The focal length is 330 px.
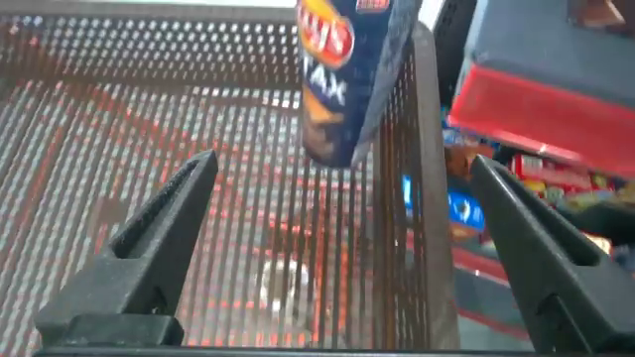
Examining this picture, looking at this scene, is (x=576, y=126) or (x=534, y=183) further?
(x=534, y=183)

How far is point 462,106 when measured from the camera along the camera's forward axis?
0.21 m

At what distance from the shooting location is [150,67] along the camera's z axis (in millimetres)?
330

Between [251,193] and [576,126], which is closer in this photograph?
[576,126]

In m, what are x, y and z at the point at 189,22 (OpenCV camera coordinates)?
(-0.115, -0.143, 0.288)

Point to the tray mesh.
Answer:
(118, 118)

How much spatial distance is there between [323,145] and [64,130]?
0.27m

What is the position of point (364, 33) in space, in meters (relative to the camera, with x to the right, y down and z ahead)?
(0.023, -0.071, 0.154)

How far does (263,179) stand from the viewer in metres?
0.30

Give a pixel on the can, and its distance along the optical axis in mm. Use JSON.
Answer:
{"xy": [341, 80], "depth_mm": 185}

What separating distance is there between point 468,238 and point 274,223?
1.215 ft

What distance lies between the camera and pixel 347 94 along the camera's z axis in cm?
19.3

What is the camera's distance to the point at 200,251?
0.28 metres

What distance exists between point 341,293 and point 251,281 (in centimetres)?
7.5

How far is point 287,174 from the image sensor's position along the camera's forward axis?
0.986ft

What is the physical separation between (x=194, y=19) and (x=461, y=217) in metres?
0.42

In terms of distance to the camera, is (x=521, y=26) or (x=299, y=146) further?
(x=299, y=146)

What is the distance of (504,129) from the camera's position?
0.21 m

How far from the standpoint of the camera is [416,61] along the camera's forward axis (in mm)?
256
